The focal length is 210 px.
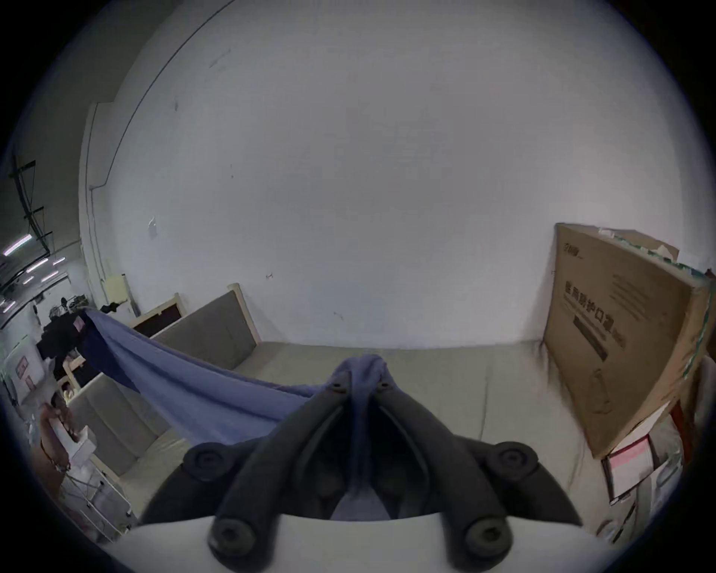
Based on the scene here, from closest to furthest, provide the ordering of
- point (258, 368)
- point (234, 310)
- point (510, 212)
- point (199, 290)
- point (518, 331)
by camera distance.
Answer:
point (510, 212), point (518, 331), point (258, 368), point (234, 310), point (199, 290)

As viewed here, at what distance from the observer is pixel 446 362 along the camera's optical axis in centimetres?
74.6

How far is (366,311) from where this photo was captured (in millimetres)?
894

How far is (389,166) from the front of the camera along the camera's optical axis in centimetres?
65.5

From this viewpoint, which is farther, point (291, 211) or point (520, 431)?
point (291, 211)

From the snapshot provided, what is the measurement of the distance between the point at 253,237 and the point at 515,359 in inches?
50.04

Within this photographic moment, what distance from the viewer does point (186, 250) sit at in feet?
3.789

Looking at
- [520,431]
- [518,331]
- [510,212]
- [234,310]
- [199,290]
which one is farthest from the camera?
[199,290]

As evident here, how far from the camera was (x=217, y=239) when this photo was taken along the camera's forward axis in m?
1.016

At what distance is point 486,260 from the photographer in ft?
2.207

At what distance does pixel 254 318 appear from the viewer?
1141 millimetres

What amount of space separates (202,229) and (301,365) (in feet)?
3.259

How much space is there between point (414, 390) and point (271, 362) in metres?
0.703

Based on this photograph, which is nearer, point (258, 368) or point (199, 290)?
point (258, 368)

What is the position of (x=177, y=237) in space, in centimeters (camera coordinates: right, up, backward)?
(-130.7, 36.1, -114.4)

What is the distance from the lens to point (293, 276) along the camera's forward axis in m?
0.943

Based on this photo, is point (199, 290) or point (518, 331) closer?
point (518, 331)

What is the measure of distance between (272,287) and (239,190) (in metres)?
0.515

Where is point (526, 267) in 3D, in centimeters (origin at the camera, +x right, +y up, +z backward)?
(62.9, 7.2, -62.6)

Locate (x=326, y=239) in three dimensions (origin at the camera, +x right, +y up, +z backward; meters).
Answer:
(-0.125, 0.189, -0.829)

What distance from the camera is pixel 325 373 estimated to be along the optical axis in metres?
0.827

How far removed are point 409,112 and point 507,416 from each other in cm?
102.2

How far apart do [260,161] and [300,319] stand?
2.555 ft
